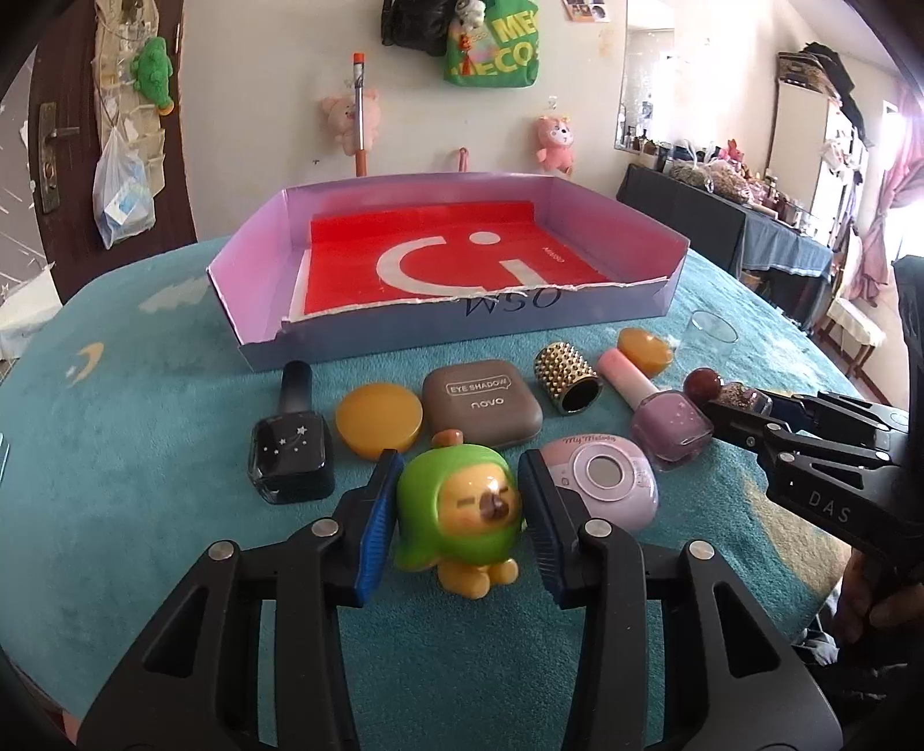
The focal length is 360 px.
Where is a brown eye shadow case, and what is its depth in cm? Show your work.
Pixel: (482, 404)
Opposite edges: (423, 413), (536, 398)
Size in the image = √((536 - 423)² + (413 - 398)²) = 114 px
Actual size ≈ 5.0 cm
Depth = focal length · actual size / size in the image = 360 · 5.0 / 114 = 15.8 cm
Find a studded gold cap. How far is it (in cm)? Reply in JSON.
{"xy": [566, 379], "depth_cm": 16.1}
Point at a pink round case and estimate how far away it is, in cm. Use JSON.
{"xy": [600, 479], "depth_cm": 11.6}
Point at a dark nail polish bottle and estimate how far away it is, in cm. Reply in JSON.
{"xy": [291, 451], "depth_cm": 12.5}
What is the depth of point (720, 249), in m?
0.924
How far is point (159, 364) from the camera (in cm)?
18.7
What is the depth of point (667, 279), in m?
0.219
